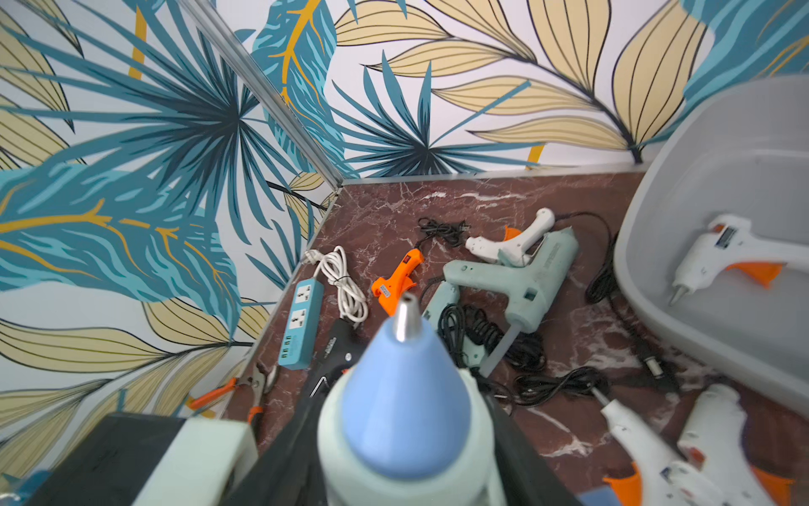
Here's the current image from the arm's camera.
If the arm must grab whichever item is horizontally nearer the left edge of the image, which does it take, the white hot melt glue gun at column 726, row 248 or the mint glue gun at column 529, row 283?

the mint glue gun

Suppose a pointer is wrongly resting on the white hot melt glue gun at column 726, row 248 instead of the mint glue gun at column 529, row 283. To fix it, should it slide left or right in the picture?

left

